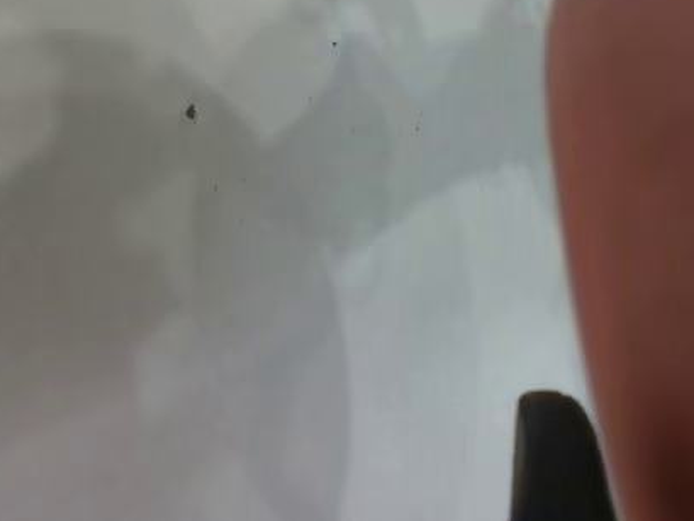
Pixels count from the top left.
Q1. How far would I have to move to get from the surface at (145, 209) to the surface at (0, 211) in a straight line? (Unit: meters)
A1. Roughly 0.046 m in a straight line.

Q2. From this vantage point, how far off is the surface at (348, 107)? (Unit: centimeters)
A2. 37.6 cm.

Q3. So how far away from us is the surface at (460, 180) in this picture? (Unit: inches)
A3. Its depth is about 17.0 in.

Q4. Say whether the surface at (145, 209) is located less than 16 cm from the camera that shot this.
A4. Nope

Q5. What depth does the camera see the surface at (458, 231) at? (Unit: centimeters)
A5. Somewhere near 42.8 cm.

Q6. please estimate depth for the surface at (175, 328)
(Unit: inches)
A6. Looks like 11.8 in.

